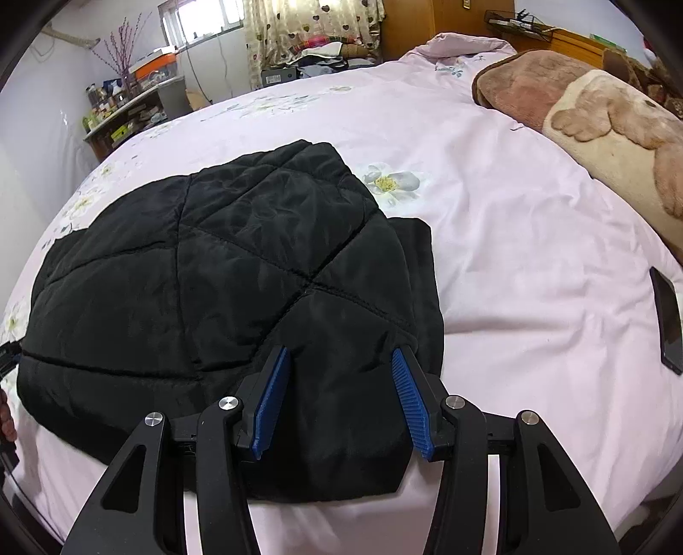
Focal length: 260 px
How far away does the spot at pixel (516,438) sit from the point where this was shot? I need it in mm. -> 57 millimetres
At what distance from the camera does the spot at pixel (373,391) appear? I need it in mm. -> 115 millimetres
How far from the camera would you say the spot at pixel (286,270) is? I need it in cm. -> 14.0 centimetres
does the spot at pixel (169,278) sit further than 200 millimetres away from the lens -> No
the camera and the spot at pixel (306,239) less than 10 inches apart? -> Yes
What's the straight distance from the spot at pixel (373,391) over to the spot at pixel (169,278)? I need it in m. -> 0.132 metres
